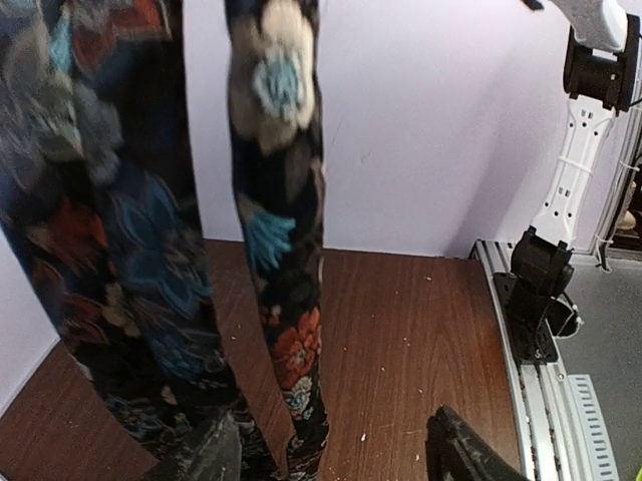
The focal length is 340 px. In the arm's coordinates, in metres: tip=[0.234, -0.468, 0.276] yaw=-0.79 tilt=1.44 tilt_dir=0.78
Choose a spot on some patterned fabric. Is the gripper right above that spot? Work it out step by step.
Patterned fabric: at (101, 224)
Spot straight below the gripper: below the image
Error right in the image ≈ -0.050 m
Error up in the image ≈ 0.008 m
Image right, in the arm's axes = (cos(yaw), sin(yaw)) = (cos(-0.79), sin(-0.79)) = (0.704, -0.710)
Image up, in the arm's axes = (-sin(yaw), cos(yaw)) = (0.710, 0.704)
Move = error right × image right + error up × image up = -0.050 × (0.704, -0.710) + 0.008 × (0.710, 0.704) = (-0.030, 0.041) m
Target = tip + move = (0.234, -0.468) + (-0.030, 0.041) = (0.204, -0.427) m
Distance to move = √((-0.030)² + 0.041²) = 0.051 m
Lined up (within 0.02 m)? 0.051 ≥ 0.02, so no
